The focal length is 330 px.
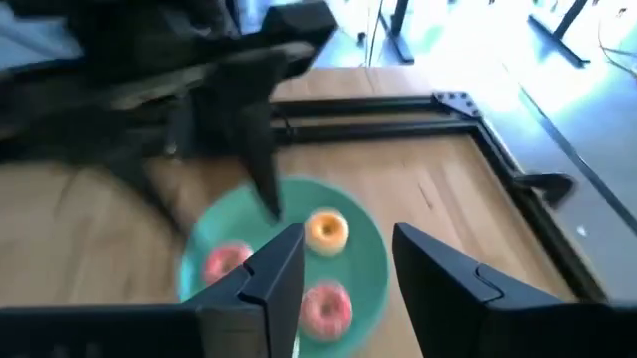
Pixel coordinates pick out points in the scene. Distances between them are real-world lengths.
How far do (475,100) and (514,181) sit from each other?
0.465 ft

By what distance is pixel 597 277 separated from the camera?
30.9cm

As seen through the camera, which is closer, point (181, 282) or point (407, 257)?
point (407, 257)

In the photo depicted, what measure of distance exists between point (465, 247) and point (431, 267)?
0.936 ft

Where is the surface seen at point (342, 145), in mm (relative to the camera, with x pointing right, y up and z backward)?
(30, 42, -408)

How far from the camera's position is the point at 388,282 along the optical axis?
0.902 feet

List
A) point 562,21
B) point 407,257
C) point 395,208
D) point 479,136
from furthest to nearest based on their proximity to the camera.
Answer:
point 562,21 → point 479,136 → point 395,208 → point 407,257

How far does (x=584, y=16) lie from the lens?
236.3cm

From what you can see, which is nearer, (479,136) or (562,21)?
(479,136)

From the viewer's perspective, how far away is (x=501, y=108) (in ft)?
1.482

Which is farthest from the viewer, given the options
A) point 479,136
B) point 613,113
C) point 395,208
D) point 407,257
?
point 613,113

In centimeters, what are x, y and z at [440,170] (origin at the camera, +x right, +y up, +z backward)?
(14.9, 1.0, -39.1)

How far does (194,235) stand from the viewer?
0.996 feet

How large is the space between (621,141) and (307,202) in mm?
1976

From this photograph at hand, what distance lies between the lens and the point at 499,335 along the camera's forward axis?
0.170 feet

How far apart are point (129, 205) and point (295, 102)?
0.753 ft

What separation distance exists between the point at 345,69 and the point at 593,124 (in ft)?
5.968

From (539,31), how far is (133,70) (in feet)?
9.284

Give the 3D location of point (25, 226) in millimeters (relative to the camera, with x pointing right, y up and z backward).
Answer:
(-283, -46, -313)

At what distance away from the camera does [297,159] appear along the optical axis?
1.278ft

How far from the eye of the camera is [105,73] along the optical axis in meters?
0.137

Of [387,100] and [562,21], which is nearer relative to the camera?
[387,100]

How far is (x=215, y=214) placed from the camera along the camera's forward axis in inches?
12.62
